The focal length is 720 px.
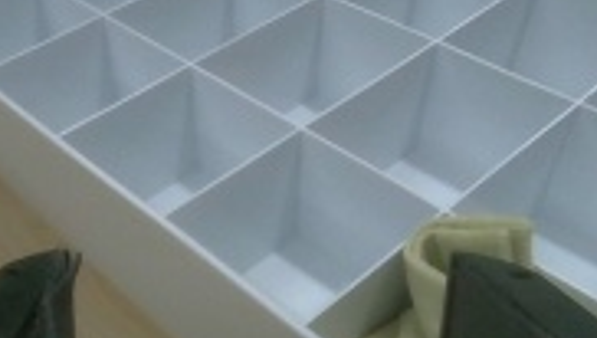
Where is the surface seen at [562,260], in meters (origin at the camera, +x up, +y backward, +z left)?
(-0.037, -0.295, -0.102)

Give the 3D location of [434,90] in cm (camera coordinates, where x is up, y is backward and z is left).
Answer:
(3.2, -31.9, -5.6)

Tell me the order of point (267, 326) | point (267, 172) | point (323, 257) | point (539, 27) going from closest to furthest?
point (267, 326) < point (267, 172) < point (323, 257) < point (539, 27)

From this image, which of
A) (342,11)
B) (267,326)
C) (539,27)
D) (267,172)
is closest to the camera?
(267,326)

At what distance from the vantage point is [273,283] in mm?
279

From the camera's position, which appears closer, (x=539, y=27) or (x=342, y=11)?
(x=342, y=11)

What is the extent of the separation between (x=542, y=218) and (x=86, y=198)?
18.3 centimetres

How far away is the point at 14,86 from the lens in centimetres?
30.4

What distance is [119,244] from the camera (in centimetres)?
22.8

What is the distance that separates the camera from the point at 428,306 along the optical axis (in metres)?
0.210

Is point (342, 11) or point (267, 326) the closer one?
point (267, 326)

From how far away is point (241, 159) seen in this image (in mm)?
299

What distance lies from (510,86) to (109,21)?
0.561 feet

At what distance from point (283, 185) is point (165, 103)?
63mm

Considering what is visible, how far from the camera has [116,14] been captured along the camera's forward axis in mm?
331

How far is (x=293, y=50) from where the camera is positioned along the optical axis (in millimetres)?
342

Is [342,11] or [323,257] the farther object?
[342,11]

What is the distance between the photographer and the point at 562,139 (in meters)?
0.283

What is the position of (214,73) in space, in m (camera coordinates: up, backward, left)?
(0.040, -0.312, 0.037)

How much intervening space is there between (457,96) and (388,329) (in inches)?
4.75

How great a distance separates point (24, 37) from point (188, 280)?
21.6 centimetres

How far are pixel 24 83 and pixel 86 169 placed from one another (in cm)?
11.8

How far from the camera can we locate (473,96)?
30.9 centimetres
